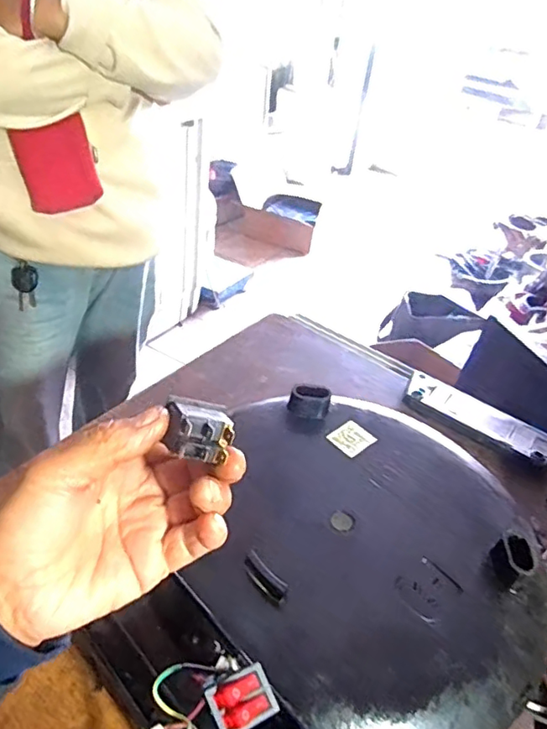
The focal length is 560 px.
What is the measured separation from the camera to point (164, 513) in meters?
0.29

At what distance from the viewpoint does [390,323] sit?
8.628ft

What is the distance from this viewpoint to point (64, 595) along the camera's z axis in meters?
0.26

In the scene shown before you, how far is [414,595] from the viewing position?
1.222ft

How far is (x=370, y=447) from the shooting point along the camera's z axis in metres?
0.48

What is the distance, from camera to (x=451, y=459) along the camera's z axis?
0.48 m

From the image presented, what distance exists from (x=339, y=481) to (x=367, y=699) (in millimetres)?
168

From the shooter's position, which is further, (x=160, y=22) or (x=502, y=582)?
(x=160, y=22)

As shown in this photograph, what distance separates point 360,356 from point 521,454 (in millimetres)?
237

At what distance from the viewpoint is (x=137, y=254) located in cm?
95.3

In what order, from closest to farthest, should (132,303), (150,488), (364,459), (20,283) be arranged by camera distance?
1. (150,488)
2. (364,459)
3. (20,283)
4. (132,303)

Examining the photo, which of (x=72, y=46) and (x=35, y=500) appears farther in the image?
(x=72, y=46)

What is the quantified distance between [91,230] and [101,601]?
27.11 inches

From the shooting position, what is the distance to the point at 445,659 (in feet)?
1.11

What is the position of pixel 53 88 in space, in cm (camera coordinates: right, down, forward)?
(-28.6, -34.9, 74.8)

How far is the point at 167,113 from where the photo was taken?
76.42 inches

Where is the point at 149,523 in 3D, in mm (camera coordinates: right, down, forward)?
(-67, 86, 286)

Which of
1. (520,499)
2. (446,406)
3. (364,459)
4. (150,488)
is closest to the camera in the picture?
(150,488)

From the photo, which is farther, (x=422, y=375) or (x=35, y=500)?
(x=422, y=375)

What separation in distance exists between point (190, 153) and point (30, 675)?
198.2 centimetres

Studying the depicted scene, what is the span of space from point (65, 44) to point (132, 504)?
0.65 meters

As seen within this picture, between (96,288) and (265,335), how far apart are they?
0.41m

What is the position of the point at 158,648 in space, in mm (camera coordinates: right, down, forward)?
(-79, 195, 353)
